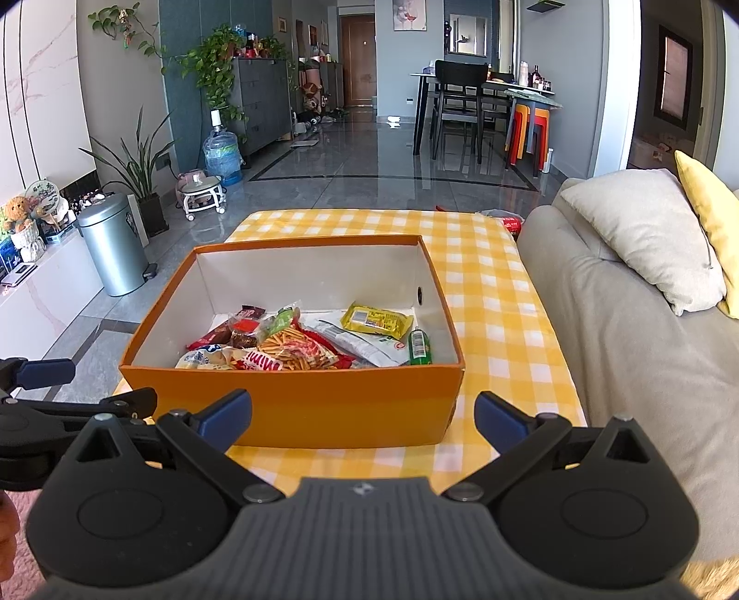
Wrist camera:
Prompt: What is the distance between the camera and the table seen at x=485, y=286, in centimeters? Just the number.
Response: 51.8

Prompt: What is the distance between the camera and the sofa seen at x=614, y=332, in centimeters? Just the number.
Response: 48.1

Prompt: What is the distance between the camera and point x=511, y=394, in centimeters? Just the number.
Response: 35.6

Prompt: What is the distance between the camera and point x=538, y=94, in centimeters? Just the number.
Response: 215.2

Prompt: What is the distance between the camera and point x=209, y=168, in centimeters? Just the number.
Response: 213.9

